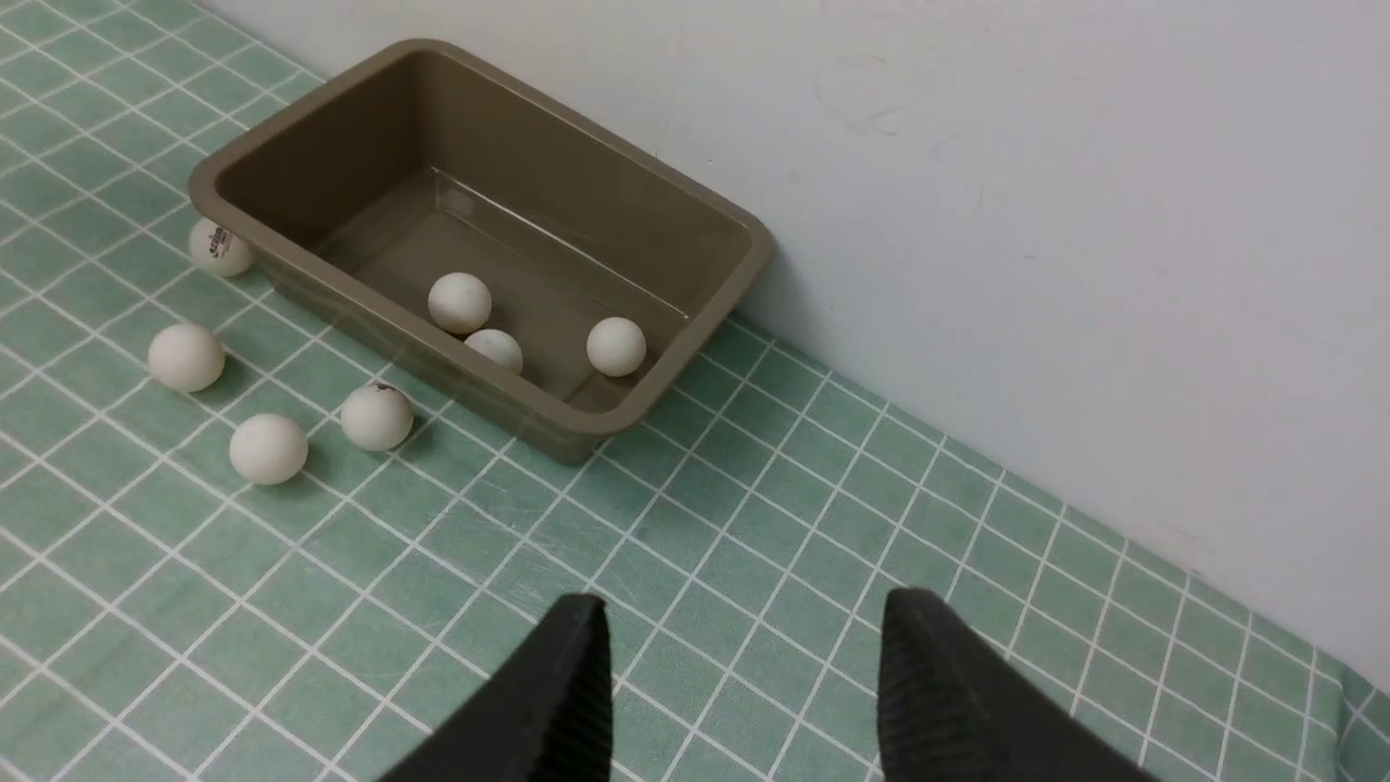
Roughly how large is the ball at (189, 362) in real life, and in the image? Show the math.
Real size ≈ 4.0 cm
Endpoints: (159, 332), (211, 383)
Size in pixels = √((211 − 159)² + (383 − 332)²) = 73 px
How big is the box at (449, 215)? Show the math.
Real size ≈ 30.3 cm
Endpoints: (277, 114), (691, 358)
Size in pixels = √((691 − 277)² + (358 − 114)²) = 481 px
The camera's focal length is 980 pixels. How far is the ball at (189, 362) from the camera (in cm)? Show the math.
Distance = focal length × real size / size in pixels = 980 × 4.0 / 73 = 53.7 cm
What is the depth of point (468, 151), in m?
0.724
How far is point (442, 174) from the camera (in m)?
0.743
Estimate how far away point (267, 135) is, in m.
0.602
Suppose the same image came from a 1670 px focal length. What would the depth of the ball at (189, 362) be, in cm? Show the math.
Distance = focal length × real size / size in pixels = 1670 × 4.0 / 73 = 91.5 cm
